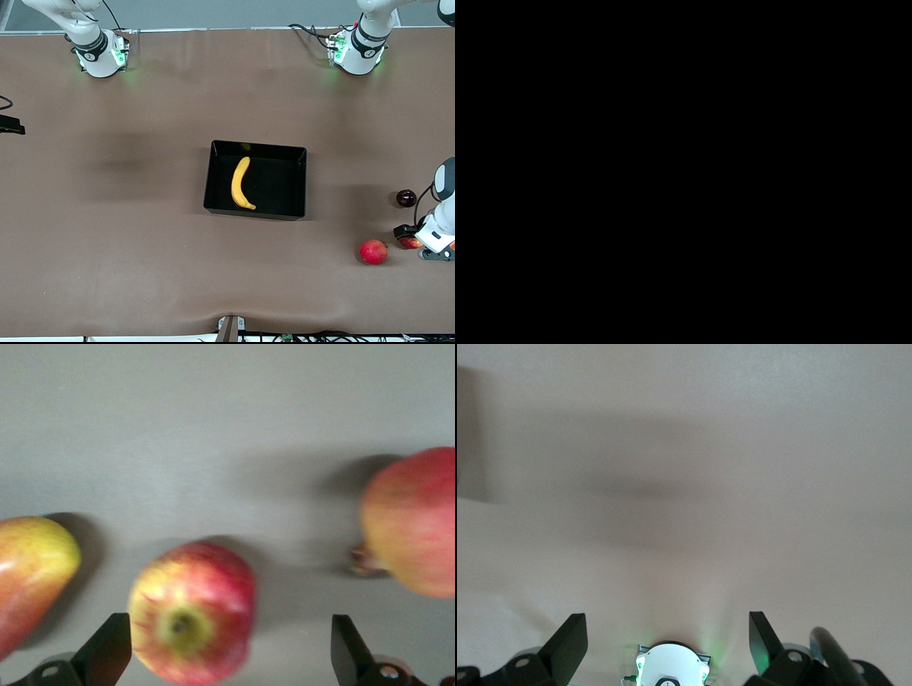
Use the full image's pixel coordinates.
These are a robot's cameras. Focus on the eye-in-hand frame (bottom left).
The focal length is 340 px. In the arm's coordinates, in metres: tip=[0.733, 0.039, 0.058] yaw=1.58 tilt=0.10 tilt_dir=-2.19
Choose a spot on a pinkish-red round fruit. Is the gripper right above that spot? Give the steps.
Pinkish-red round fruit: at (447, 523)
Going straight down, the gripper lands at: (231, 633)
Gap right in the picture ≈ 0.095 m
Gap up in the picture ≈ 0.053 m
Picture right, in the arm's axes = (cos(yaw), sin(yaw)) = (cos(1.58), sin(1.58)) = (-0.009, 1.000)
Picture up, in the arm's axes = (-sin(yaw), cos(yaw)) = (-1.000, -0.009)
Move = gap right × picture right + gap up × picture up = 0.095 × (-0.009, 1.000) + 0.053 × (-1.000, -0.009) = (-0.054, 0.095) m
Goal = tip + move = (0.733, 0.039) + (-0.054, 0.095) = (0.679, 0.134) m
Length of the move = √((-0.054)² + 0.095²) = 0.109 m
Lined up (within 0.02 m)? 0.109 ≥ 0.02, so no
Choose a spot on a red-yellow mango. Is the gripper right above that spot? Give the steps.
Red-yellow mango: at (12, 585)
Going straight down, the gripper lands at: (231, 633)
Gap right in the picture ≈ -0.124 m
Gap up in the picture ≈ 0.019 m
Picture right, in the arm's axes = (cos(yaw), sin(yaw)) = (cos(1.58), sin(1.58)) = (-0.009, 1.000)
Picture up, in the arm's axes = (-sin(yaw), cos(yaw)) = (-1.000, -0.009)
Move = gap right × picture right + gap up × picture up = -0.124 × (-0.009, 1.000) + 0.019 × (-1.000, -0.009) = (-0.018, -0.124) m
Goal = tip + move = (0.733, 0.039) + (-0.018, -0.124) = (0.715, -0.085) m
Length of the move = √((-0.018)² + (-0.124)²) = 0.125 m
Lined up (within 0.02 m)? 0.125 ≥ 0.02, so no
